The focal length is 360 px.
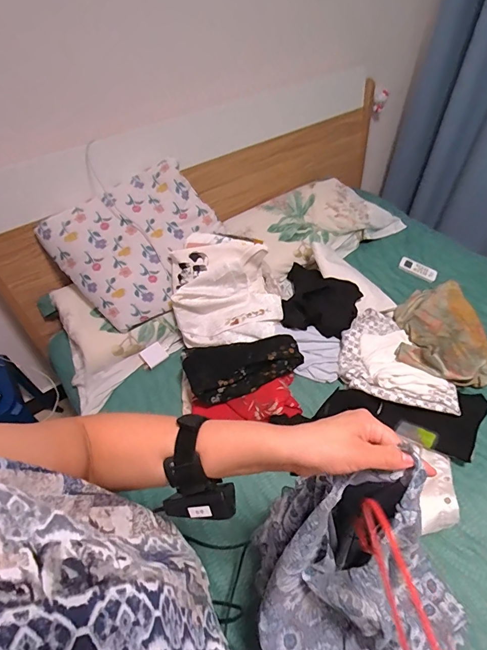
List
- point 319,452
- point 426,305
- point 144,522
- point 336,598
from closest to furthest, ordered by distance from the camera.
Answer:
point 319,452 → point 144,522 → point 336,598 → point 426,305

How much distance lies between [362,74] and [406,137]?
390 mm

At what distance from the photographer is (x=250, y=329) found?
3.498 feet

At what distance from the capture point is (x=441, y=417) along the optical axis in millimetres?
891

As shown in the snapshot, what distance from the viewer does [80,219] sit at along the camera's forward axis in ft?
3.45

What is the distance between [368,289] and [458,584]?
30.54 inches

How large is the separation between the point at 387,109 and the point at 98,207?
160.9cm

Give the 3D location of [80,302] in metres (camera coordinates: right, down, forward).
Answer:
(-0.499, -0.070, 1.119)

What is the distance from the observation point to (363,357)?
3.406 ft

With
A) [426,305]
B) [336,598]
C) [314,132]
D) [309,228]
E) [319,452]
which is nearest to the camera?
[319,452]

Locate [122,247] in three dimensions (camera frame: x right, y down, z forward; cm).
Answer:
(-35.3, -22.4, 106.1)

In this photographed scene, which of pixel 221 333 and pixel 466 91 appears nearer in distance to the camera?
pixel 221 333

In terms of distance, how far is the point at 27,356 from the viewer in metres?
1.31

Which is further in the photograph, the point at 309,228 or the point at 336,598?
the point at 309,228

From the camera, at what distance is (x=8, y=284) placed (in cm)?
110.9

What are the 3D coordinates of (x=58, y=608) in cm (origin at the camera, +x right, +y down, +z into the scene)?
(-9.7, 15.0, 19.3)

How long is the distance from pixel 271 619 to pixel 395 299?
3.085ft

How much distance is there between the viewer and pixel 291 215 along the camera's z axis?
1399 mm

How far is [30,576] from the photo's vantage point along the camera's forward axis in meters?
0.20

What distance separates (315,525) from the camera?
1.290 ft

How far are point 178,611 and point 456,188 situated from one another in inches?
87.33

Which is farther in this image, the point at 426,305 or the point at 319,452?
the point at 426,305

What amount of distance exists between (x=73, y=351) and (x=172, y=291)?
36.9cm
